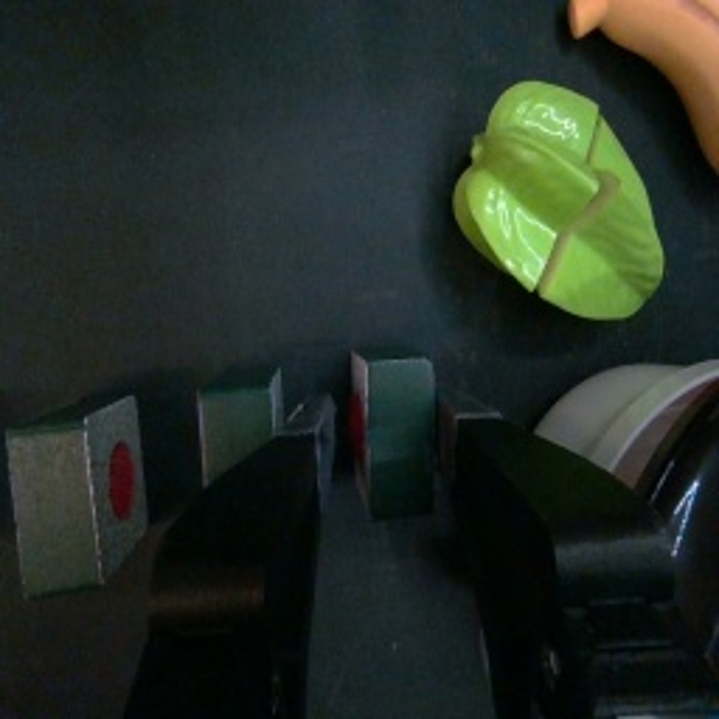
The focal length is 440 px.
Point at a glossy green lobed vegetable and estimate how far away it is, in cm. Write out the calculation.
Pixel: (551, 195)
Endpoints: (479, 135), (661, 272)
Apparent size = sqrt((661 - 479)**2 + (272 - 135)**2) = 228 px
True size ~ 7.2 cm
Distance = focal length * true size / apparent size = 440 * 7.2 / 228 = 13.9 cm
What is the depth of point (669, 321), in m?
0.185
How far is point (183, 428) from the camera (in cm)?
16.5
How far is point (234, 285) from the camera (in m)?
0.165
